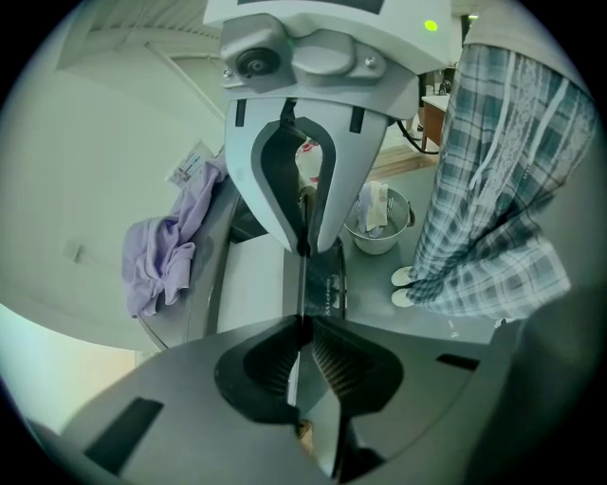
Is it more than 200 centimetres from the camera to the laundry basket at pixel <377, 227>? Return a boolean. false
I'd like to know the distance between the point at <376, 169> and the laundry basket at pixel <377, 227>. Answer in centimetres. approximately 70.9 centimetres
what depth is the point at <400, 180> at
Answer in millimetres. approximately 1042 millimetres
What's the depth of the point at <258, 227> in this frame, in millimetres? approximately 229 millimetres
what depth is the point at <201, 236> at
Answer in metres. approximately 0.211 metres
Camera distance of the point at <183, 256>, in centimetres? approximately 18.7 centimetres
